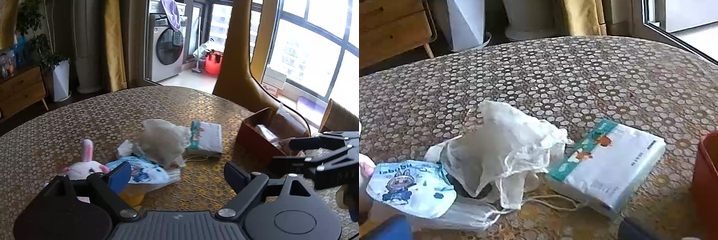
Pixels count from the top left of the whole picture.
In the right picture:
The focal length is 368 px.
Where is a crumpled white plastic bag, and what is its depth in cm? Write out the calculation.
Pixel: (510, 148)
Endpoints: (465, 190), (527, 114)
Span in the image = sqrt((527 - 465)^2 + (190 - 114)^2) = 98 px
Real span: about 10.5 cm
Depth = focal length * real span / span in the image = 368 * 10.5 / 98 = 39.4 cm
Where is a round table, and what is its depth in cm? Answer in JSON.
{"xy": [574, 80], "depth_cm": 55.9}
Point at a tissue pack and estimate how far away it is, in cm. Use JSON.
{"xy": [608, 163], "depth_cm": 37.2}
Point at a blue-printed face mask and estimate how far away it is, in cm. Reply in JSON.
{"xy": [411, 188], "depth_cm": 35.2}
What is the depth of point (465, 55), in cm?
71.3
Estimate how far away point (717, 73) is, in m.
0.50
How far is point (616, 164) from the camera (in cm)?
36.8
